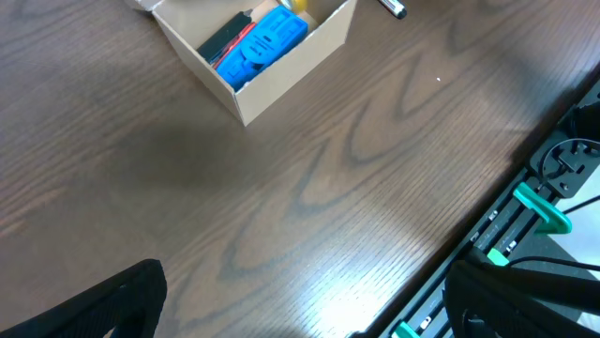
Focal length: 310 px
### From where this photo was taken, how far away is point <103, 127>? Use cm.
About 39.7 cm

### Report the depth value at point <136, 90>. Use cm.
About 41.0 cm

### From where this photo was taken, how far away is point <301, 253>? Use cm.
About 37.5 cm

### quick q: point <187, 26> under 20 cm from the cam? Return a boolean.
False

